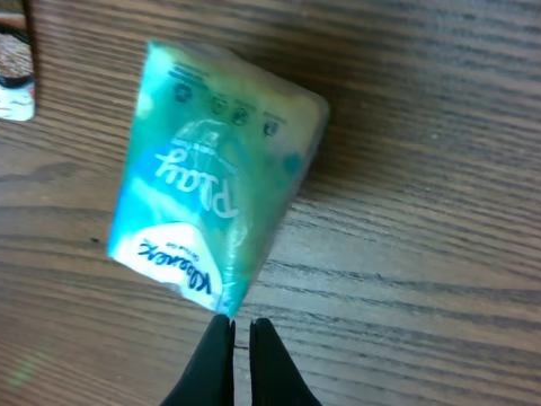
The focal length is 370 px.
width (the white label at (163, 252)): 3.0 cm.
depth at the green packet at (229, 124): 9.2 cm.
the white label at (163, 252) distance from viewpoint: 11.3 cm.
